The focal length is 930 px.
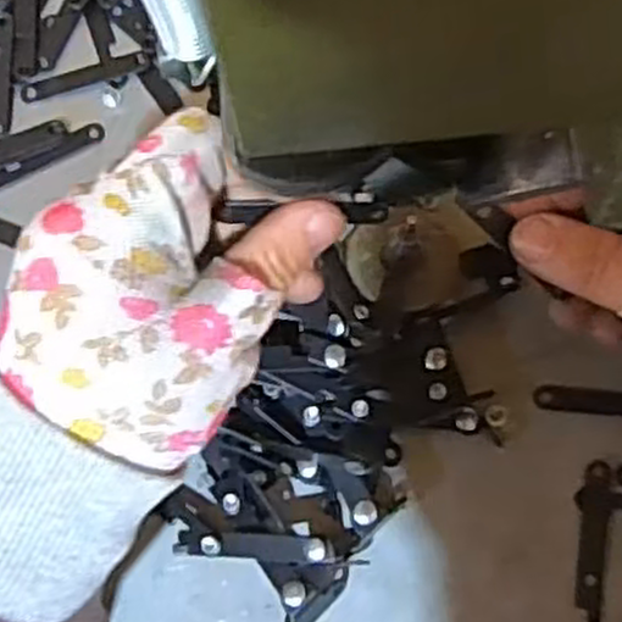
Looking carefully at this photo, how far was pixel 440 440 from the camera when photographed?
0.336 m

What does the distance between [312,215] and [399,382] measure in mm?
92

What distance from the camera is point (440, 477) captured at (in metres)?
0.334

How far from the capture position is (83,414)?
0.775 ft

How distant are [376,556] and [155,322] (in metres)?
0.139

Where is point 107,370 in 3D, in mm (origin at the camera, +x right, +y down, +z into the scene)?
(-51, 15, 235)

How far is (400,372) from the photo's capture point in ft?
1.101

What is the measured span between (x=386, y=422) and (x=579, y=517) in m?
0.076

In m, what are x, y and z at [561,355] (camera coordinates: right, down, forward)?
(0.092, 0.016, 0.341)

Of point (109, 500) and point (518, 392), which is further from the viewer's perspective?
point (518, 392)

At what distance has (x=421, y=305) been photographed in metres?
0.334

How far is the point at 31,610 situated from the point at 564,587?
0.586ft

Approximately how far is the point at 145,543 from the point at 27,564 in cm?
9.3

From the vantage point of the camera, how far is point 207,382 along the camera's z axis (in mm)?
250

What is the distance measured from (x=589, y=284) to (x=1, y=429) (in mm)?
164

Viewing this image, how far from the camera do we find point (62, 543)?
0.243m

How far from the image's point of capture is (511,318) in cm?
34.2

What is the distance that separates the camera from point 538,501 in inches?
13.04

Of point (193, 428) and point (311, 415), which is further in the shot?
point (311, 415)

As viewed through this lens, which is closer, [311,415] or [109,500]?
[109,500]

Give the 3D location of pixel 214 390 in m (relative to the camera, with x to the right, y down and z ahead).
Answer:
(-0.026, 0.021, 0.253)
